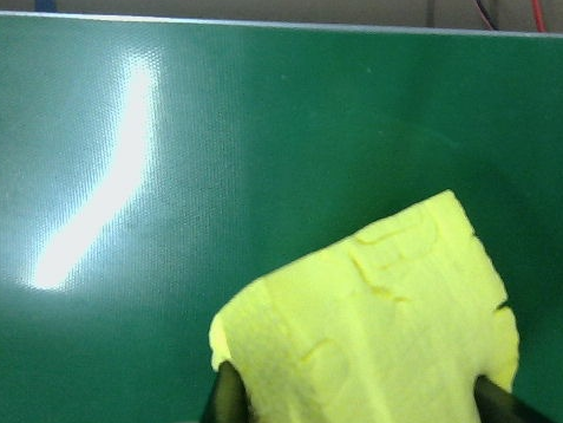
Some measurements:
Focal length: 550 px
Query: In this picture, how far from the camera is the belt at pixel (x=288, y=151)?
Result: The distance from the camera to the belt at pixel (x=288, y=151) is 16.5 cm.
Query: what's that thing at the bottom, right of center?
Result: a crumpled yellow cloth-like item
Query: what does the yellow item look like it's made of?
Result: soft fabric or thin flexible material
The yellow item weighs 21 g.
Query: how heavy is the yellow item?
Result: 21 g
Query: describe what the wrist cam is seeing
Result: A crumpled yellow item with dark gripper tips beside it, over a shiny dark green surface with a bright light reflection on the left.
